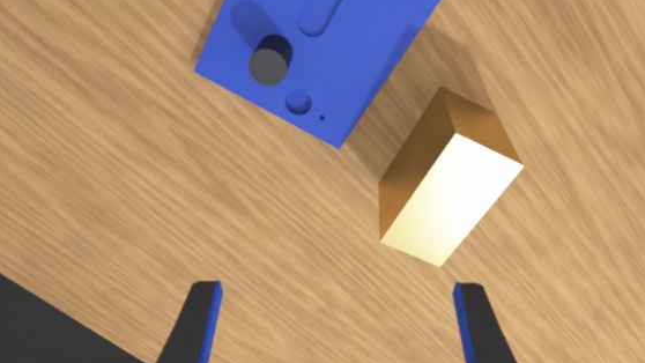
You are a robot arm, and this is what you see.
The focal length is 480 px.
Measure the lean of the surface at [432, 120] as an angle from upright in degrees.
Approximately 0 deg

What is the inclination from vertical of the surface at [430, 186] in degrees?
Approximately 90 deg

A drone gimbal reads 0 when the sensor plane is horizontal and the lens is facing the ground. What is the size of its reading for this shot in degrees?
Approximately 34 deg

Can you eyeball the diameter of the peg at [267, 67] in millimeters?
Approximately 24 mm

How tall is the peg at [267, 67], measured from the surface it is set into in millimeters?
Approximately 30 mm

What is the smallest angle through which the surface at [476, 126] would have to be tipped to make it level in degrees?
Approximately 90 deg

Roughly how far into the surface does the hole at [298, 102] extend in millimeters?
Approximately 6 mm

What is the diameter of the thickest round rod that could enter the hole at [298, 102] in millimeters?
Approximately 19 mm

